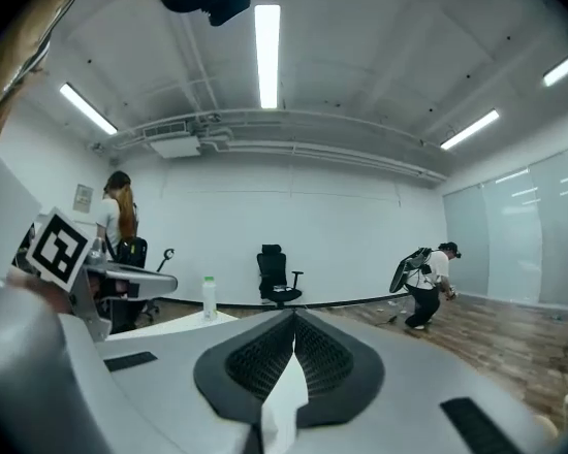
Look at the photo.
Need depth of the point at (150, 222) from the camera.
256.8 centimeters
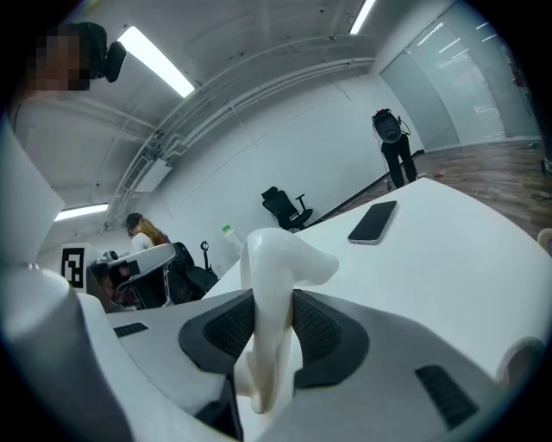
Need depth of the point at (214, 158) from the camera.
241.8 centimeters
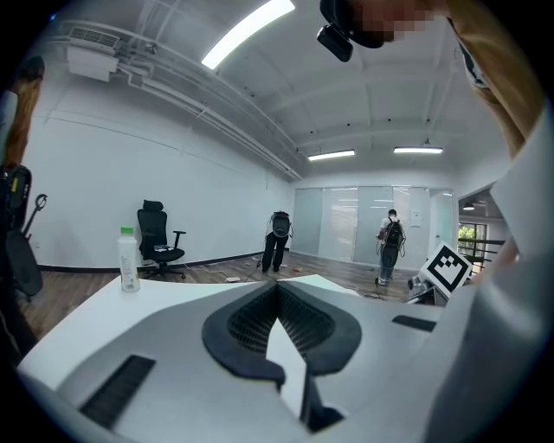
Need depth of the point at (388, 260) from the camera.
202.1 centimeters
